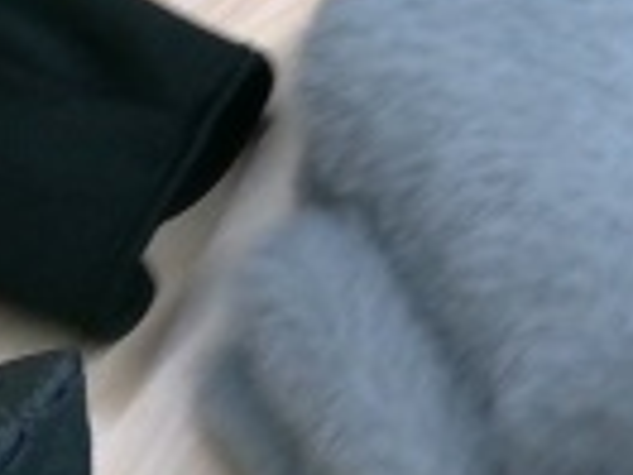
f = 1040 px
Estimate how far from the lens pixel (x=414, y=79) is.
Answer: Roughly 18.4 cm
does pixel (x=510, y=352) sit closer to the lens than pixel (x=59, y=11) does
(yes/no)
Answer: Yes
Please report the distance between the lens and pixel (x=352, y=26).
Answer: Roughly 19.6 cm
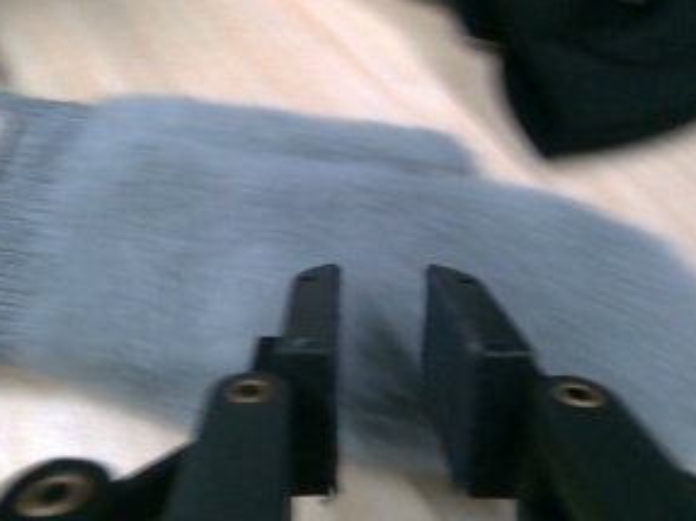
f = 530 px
Estimate how far from the lens pixel (x=532, y=212) is.
Answer: Roughly 16.7 cm
does pixel (x=495, y=514) sit closer to the lens than the mitten at (x=301, y=248) does
(yes/no)
Answer: Yes
Please report the distance between the lens and pixel (x=248, y=81).
Answer: Roughly 19.5 cm
